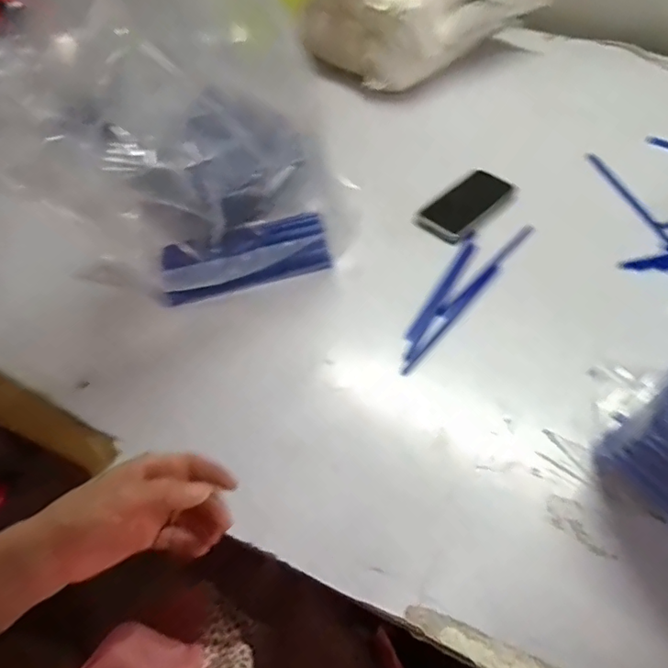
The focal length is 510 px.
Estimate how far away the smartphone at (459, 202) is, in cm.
74.7
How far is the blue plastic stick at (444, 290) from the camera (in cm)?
65.2
